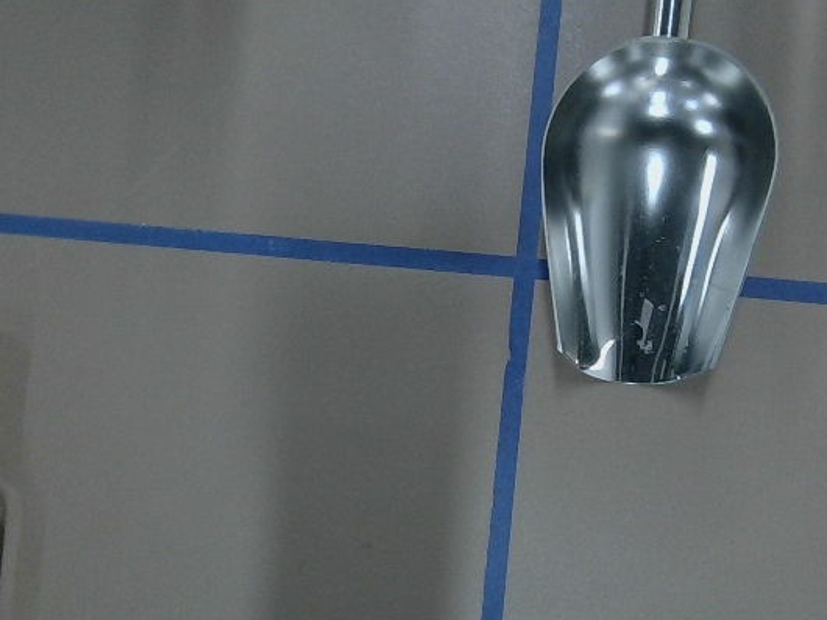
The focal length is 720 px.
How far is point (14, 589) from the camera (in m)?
0.351
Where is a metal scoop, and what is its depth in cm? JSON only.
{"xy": [662, 228], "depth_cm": 30.1}
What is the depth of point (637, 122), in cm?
29.6
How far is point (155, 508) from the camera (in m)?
0.348
